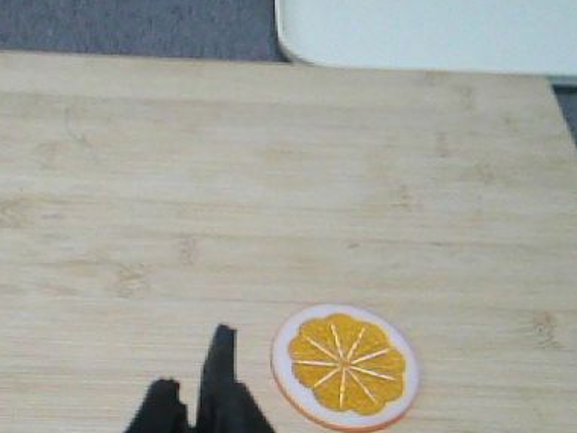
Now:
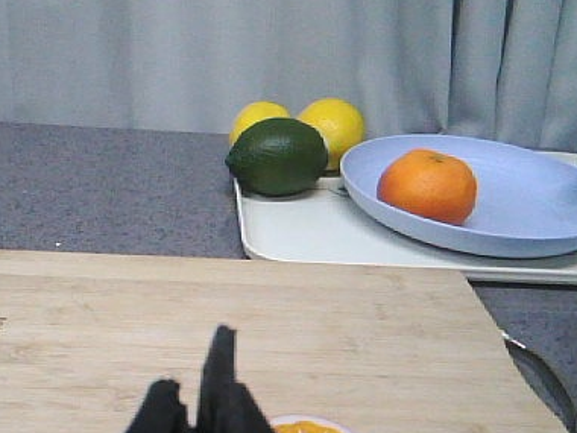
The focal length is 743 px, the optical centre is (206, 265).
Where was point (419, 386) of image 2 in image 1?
[480, 258]
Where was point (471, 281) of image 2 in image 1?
[558, 90]
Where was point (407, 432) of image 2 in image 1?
[460, 324]
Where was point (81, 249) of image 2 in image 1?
[78, 41]
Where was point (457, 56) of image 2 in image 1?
out of view
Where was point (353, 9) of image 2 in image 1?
out of view
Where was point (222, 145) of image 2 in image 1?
out of view
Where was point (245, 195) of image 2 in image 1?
out of view
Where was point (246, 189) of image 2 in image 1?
out of view
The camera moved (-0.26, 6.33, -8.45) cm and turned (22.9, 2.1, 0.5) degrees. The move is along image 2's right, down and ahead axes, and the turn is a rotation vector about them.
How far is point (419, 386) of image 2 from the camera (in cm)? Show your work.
Same point in image 1: (480, 258)
Lens distortion: small
Corrected for the turn = (480, 258) rotated by (-22.9, -2.1, -0.5) degrees = (471, 566)
Parallax in y = 566 − 386 = 180 px
Pixels from centre = 566 − 265 = 301 px
Depth = (focal length × move down − pixels from centre × move ahead) ÷ parallax = (743 × 6.33 − 301 × (-8.45)) ÷ 180 = (4703.19 − (-2543.45)) ÷ 180 = 7246.64 ÷ 180 = 40.3 cm
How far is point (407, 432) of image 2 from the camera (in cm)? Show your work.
Same point in image 1: (460, 324)
Lens distortion: small
Corrected for the turn = (460, 324) rotated by (-22.9, -2.1, -0.5) degrees = (460, 645)
Parallax in y = 645 − 432 = 213 px
Pixels from centre = 645 − 265 = 380 px
Depth = (focal length × move down − pixels from centre × move ahead) ÷ parallax = (743 × 6.33 − 380 × (-8.45)) ÷ 213 = (4703.19 − (-3211)) ÷ 213 = 7914.19 ÷ 213 = 37.2 cm
